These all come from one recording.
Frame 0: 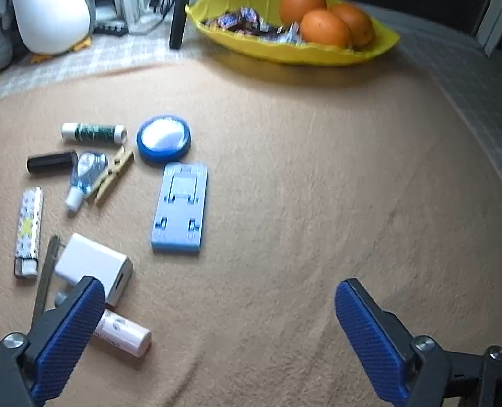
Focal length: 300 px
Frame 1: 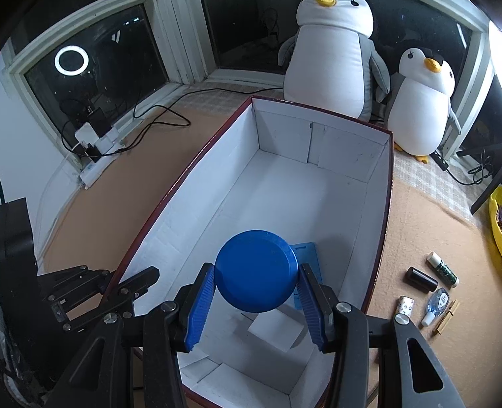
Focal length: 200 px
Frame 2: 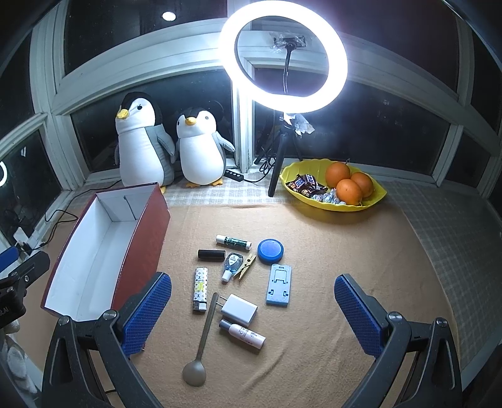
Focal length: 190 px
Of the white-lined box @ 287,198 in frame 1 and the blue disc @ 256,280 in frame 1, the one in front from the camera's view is the blue disc.
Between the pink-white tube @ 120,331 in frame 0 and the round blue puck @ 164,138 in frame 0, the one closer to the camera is the pink-white tube.
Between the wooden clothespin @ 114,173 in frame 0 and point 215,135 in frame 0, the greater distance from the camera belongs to point 215,135 in frame 0.
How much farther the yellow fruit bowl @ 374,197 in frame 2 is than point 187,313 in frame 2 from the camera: 18.2 cm.
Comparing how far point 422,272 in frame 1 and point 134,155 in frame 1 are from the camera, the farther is point 134,155 in frame 1.
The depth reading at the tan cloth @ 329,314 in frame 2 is 27.8 cm.
